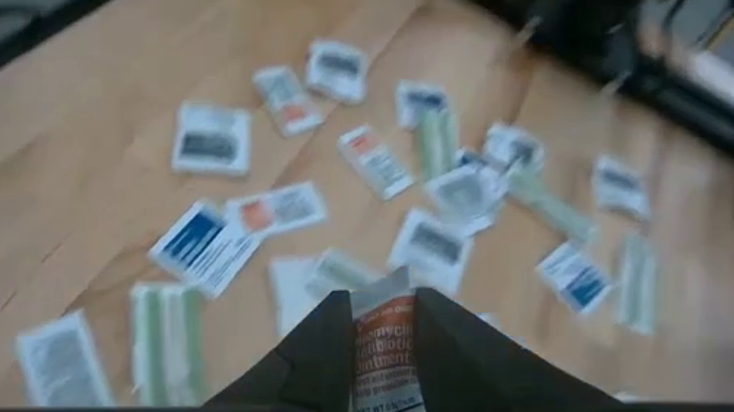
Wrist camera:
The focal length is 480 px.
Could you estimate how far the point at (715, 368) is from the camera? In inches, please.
14.5 inches
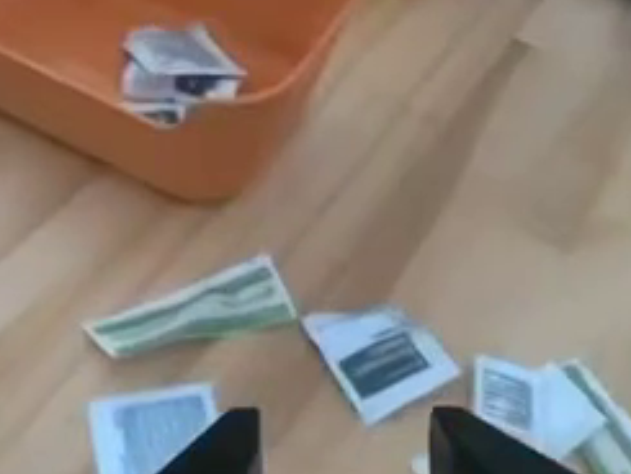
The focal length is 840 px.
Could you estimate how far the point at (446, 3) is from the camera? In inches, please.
21.6 inches
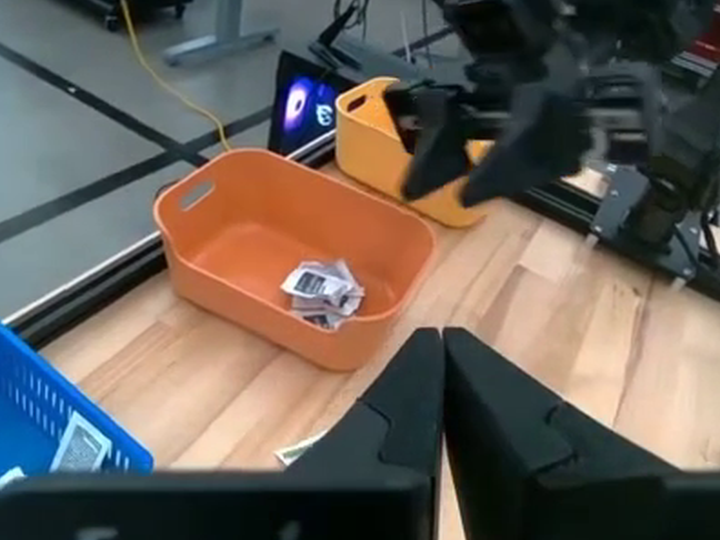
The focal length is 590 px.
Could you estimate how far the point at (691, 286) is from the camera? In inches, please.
25.9 inches
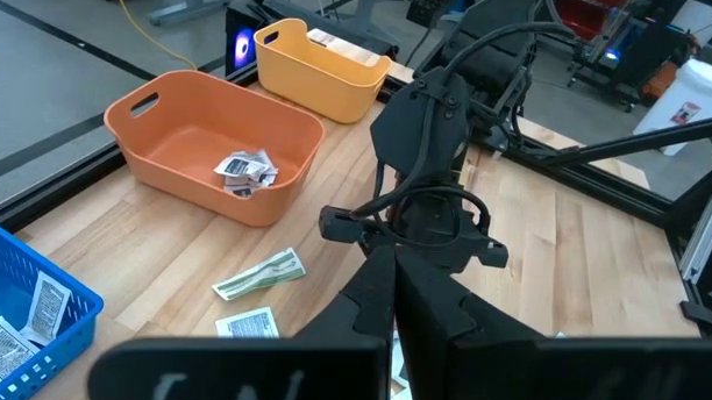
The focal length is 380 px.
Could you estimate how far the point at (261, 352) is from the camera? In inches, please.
1.3 inches
